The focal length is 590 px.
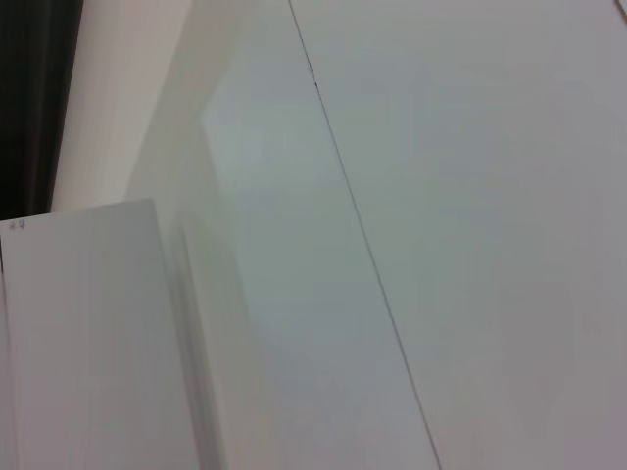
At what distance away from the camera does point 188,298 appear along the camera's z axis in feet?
4.521

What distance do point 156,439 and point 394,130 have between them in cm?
98.7

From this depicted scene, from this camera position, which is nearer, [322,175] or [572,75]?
[572,75]

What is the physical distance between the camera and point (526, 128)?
516mm

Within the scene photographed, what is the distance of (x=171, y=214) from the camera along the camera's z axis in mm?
1441

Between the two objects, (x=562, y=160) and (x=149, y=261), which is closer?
(x=562, y=160)

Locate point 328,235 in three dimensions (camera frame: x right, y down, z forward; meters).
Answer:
(0.011, -0.003, 0.806)

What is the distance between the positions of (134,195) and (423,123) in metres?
1.272

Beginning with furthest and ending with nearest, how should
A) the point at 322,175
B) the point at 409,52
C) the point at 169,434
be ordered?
the point at 169,434
the point at 322,175
the point at 409,52

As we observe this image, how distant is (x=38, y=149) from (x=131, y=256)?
2347 millimetres

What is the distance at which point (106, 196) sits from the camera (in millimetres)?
2040

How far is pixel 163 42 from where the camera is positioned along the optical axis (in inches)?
53.79

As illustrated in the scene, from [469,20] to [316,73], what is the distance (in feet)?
0.916

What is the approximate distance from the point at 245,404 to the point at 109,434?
0.414m

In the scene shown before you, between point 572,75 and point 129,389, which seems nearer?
point 572,75

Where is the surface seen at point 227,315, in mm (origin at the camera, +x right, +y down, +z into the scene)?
(-181, 153, 1158)

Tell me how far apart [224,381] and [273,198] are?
46.4 cm

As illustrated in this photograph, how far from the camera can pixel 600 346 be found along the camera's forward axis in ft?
1.552

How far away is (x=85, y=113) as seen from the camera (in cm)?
226.5

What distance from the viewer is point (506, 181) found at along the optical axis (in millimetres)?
538

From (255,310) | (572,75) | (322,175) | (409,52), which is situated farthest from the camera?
(255,310)

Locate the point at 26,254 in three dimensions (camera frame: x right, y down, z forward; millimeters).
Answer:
(-711, 40, 1452)

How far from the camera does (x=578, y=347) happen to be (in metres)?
0.489
